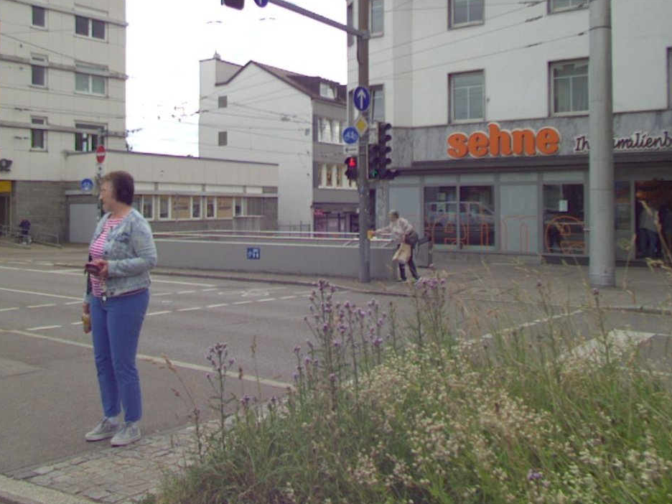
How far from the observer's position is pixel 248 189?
48795mm

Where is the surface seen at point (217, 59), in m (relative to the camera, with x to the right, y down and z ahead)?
(-10.40, -16.38, 60.96)

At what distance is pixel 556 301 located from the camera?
14.0m

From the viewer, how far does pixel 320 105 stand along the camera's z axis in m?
56.3

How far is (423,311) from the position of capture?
466 inches

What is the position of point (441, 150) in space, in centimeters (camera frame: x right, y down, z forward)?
(328, -315, 2296)

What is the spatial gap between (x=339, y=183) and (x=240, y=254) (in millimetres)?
41600

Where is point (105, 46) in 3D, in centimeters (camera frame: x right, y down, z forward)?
(-1403, -1219, 4169)

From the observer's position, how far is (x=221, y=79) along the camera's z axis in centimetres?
6112

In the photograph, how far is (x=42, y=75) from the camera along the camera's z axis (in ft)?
130

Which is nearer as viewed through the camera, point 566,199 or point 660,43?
point 660,43

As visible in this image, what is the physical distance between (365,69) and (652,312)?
1348cm

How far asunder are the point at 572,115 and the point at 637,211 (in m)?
3.10

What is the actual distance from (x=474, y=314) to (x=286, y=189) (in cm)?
4633

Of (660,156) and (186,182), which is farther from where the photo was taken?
(186,182)

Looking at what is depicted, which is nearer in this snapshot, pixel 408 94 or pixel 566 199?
pixel 408 94

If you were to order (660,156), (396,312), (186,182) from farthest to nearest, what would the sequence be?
(186,182) > (660,156) > (396,312)

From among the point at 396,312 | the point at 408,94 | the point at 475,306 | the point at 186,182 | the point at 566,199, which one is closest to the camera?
the point at 396,312

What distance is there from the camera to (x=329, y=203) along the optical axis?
5788 cm

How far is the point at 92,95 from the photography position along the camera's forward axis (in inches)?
1625

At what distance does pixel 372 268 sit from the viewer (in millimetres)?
17486

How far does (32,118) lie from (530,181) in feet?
93.3

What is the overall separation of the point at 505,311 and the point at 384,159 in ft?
18.0
